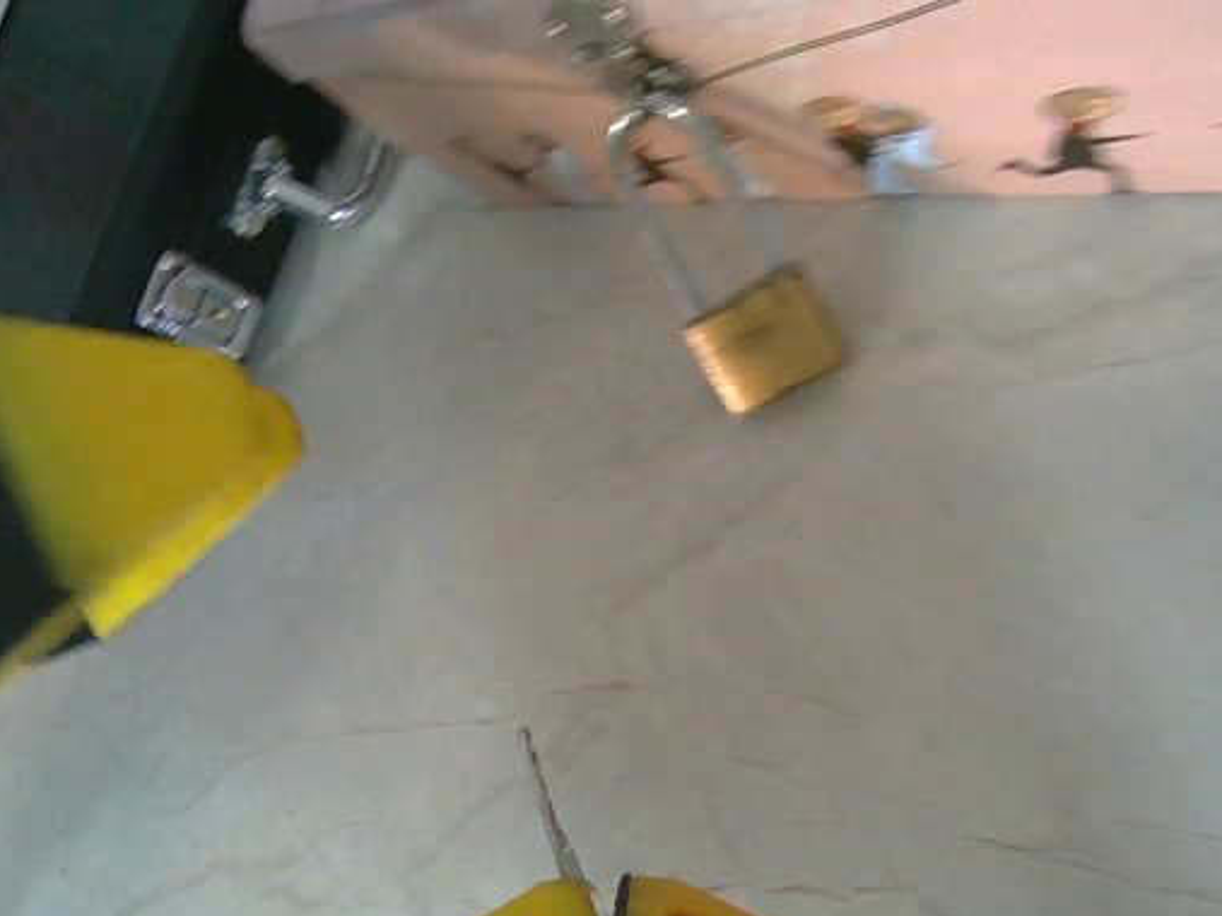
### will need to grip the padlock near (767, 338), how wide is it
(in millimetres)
29

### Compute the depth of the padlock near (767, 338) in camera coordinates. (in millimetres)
217

